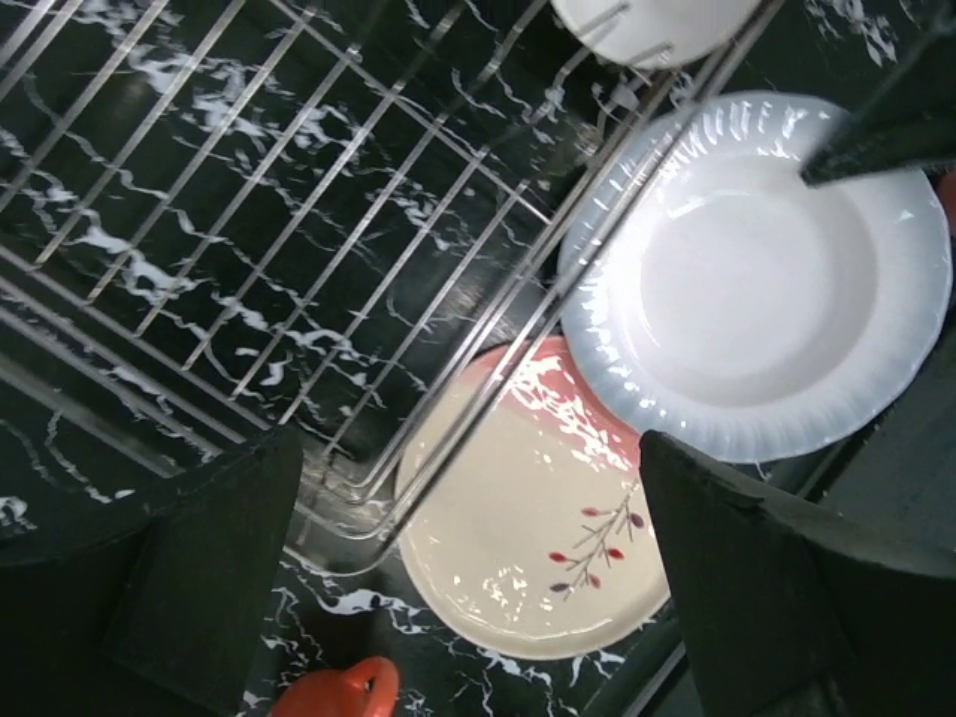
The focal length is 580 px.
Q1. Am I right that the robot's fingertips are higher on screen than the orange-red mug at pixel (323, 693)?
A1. Yes.

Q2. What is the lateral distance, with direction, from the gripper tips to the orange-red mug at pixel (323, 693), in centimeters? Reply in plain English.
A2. Laterally, the orange-red mug at pixel (323, 693) lies away from the gripper tips by 9cm to the left.

